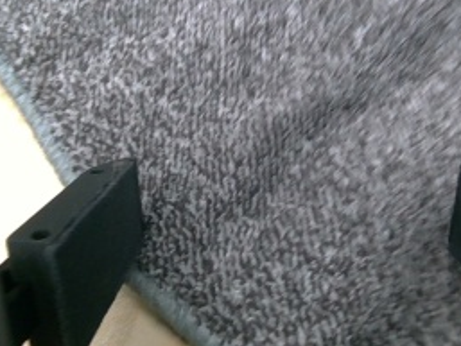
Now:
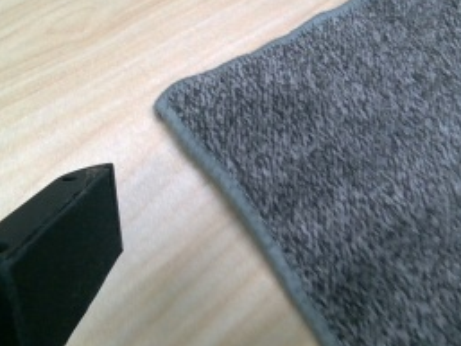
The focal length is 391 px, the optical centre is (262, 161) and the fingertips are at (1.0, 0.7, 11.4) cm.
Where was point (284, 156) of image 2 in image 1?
[51, 13]
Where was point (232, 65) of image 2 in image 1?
out of view
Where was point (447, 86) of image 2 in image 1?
out of view
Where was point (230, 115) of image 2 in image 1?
out of view
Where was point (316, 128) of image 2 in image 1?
out of view
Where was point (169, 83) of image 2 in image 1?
out of view
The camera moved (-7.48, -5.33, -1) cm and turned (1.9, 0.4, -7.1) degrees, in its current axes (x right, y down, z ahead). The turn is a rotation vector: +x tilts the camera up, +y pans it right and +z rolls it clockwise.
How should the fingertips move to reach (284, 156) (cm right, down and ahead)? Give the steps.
Same point in image 1: (51, 13)
Lens distortion: small
With the camera's turn undone = (51, 13) rotated by (-1.9, -0.4, 7.1) degrees = (69, 2)
Parallax in x = 69 - 284 = -215 px
Pixels from centre = 69 - 262 = -193 px
Depth = (focal length * move right - pixels from centre * move ahead) / parallax = (391 * (-7.48) - (-193) * (-1)) / (-215) = (-2924.68 - 193) / (-215) = -3117.68 / (-215) = 14.5 cm
Right of the camera = (x - centre x) * depth / focal length = (284 - 262) * 14.5 / 391 = 0.8 cm
Down from the camera = (y - centre y) * depth / focal length = (156 - 161) * 14.5 / 391 = -0.2 cm
From the fingertips = (right, down, depth) - fingertips = (0.8, -0.2, 14.5) - (1.0, 0.7, 11.4) = (-0.2, -0.9, 3.1) cm
Between the fingers? no
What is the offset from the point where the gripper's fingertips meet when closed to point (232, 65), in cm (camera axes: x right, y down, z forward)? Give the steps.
Same point in image 1: out of view, so can't triangulate
Depth by eye: about 15.7 cm
Right of the camera = (x - centre x) * depth / focal length = (232 - 262) * 15.7 / 391 = -1.2 cm
Down from the camera = (y - centre y) * depth / focal length = (65 - 161) * 15.7 / 391 = -3.9 cm
From the fingertips = (right, down, depth) - fingertips = (-1.2, -3.9, 15.7) - (1.0, 0.7, 11.4) = (-2.2, -4.6, 4.3) cm
Between the fingers? no
